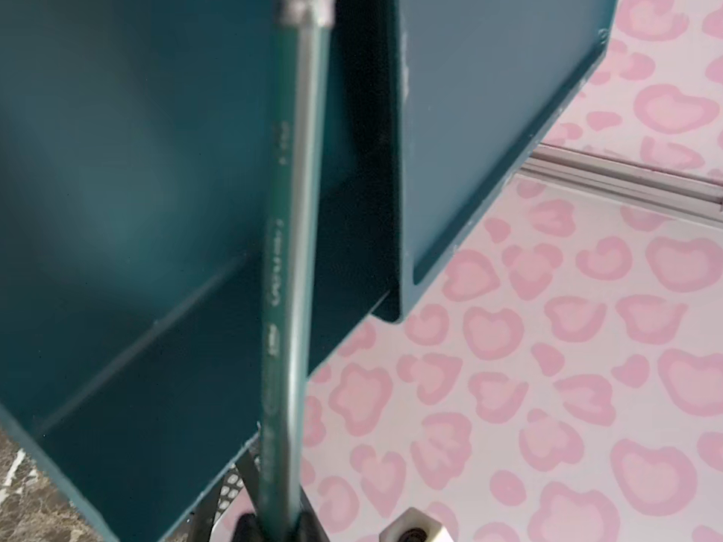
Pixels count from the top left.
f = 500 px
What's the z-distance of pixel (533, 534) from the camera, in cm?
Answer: Roughly 58.6 centimetres
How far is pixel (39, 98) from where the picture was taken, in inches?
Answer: Roughly 4.6 inches
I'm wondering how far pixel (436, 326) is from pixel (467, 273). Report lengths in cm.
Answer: Roughly 8.2 centimetres
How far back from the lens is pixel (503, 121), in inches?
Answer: Roughly 8.2 inches
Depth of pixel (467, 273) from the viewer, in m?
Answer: Roughly 0.718 metres
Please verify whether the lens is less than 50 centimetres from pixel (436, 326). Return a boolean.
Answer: False
